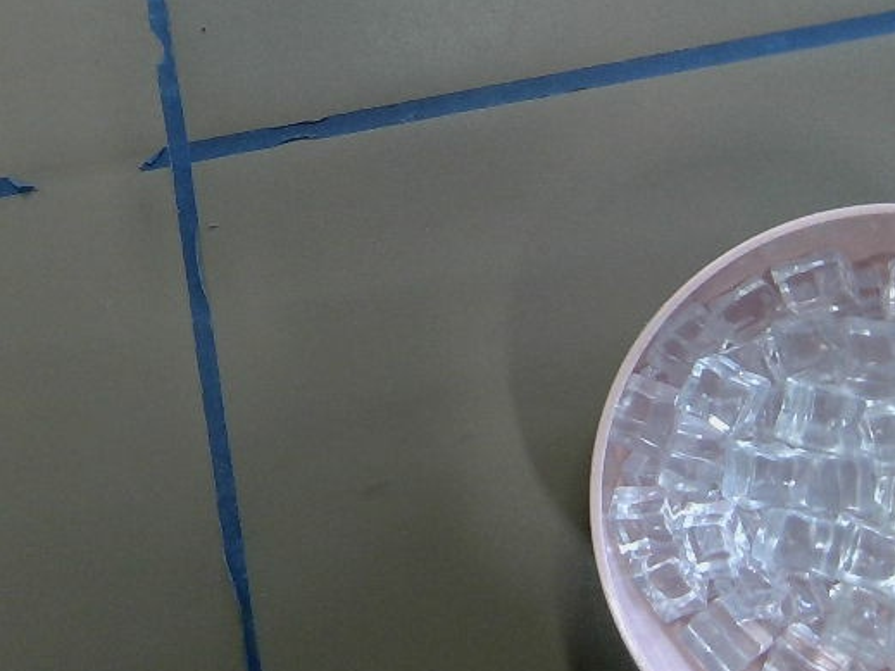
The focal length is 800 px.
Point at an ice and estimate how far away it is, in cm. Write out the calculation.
Position in the image: (723, 644)
Edge pixels: (700, 613), (750, 663)
Apparent size = √((750 − 700)² + (663 − 613)²) = 71 px
Actual size ≈ 2.6 cm
Distance from the camera = focal length × actual size / apparent size = 800 × 2.6 / 71 = 29.3 cm
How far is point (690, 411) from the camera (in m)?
0.303
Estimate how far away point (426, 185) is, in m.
0.374
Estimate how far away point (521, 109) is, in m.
0.371
